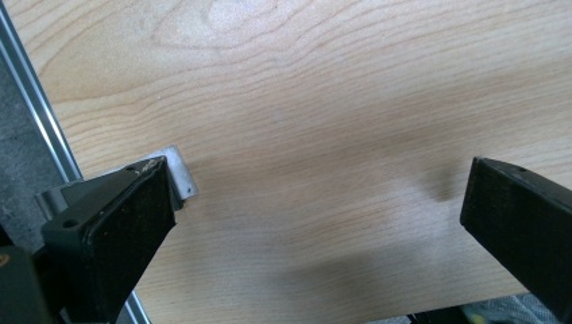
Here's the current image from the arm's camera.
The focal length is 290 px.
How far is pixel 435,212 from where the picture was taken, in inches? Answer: Around 4 in
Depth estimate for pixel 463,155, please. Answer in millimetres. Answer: Around 93 mm
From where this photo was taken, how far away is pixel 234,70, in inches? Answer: Around 4 in
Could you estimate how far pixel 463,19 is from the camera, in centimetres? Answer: Around 8 cm
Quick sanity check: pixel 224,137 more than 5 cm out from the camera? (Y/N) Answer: Y
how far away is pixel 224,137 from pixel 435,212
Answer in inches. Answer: Around 3 in
